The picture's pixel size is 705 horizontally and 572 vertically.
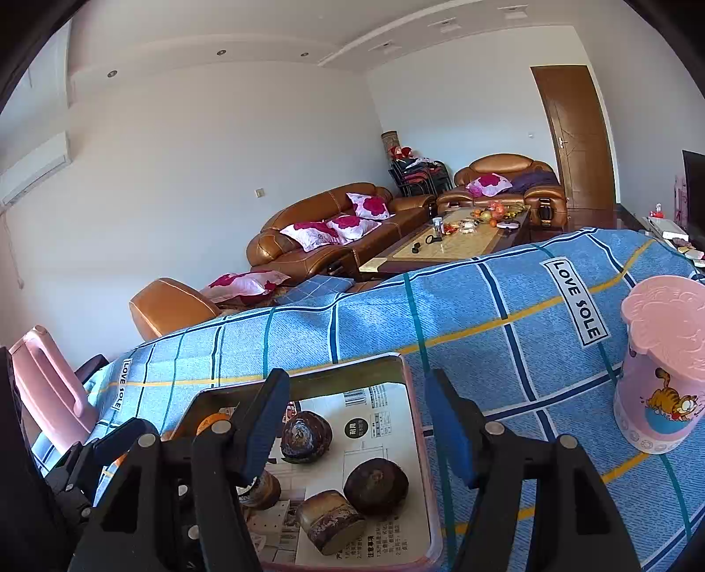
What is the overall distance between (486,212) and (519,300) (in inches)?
63.10

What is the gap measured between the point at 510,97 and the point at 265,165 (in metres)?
3.356

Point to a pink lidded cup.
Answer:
[661, 365]

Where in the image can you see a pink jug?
(49, 387)

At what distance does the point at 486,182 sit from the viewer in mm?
2676

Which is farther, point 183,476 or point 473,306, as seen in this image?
point 473,306

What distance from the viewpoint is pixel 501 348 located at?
19.7cm

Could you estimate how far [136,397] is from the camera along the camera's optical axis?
0.945 ft

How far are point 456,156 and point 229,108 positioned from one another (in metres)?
3.081

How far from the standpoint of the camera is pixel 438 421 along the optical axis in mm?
95

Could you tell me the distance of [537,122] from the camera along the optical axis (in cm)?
241.0

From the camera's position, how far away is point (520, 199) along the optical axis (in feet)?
7.568

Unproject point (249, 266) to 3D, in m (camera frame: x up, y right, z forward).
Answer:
(0.349, -1.022, 2.459)

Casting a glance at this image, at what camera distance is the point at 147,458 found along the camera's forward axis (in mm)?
53

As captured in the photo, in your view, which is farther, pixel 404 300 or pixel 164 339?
pixel 164 339

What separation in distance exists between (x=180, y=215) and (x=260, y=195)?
2.801ft

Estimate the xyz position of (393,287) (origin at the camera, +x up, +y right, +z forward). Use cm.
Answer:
(1.5, 3.8, 26.7)

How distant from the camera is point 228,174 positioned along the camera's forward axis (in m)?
2.186

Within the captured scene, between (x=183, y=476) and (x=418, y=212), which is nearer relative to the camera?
(x=183, y=476)
